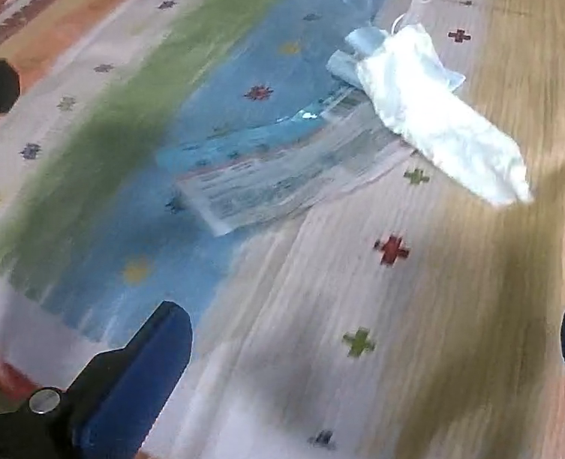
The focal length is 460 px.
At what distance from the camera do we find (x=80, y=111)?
39.7cm

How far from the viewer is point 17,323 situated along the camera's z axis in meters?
0.280

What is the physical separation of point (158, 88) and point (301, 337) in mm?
269

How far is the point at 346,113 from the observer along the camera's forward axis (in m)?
0.330

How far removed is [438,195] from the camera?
0.274m

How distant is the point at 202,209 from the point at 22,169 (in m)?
0.221

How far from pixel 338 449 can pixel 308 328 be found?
66mm

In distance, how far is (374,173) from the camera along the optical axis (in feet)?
0.953

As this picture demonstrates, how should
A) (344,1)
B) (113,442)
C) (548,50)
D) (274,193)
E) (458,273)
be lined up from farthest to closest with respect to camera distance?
(344,1) → (548,50) → (274,193) → (458,273) → (113,442)

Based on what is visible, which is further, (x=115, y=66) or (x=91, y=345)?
(x=115, y=66)

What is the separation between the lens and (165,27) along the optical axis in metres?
0.458

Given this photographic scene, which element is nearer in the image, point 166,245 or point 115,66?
point 166,245

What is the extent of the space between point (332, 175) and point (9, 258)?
9.99 inches

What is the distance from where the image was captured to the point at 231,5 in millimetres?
463

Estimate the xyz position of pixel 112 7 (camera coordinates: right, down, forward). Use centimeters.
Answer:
(-23.3, -27.3, 52.0)

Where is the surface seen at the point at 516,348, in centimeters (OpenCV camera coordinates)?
(11.6, 6.4, 20.8)

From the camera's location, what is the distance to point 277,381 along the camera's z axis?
22.6 cm

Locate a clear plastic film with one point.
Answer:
(340, 1)
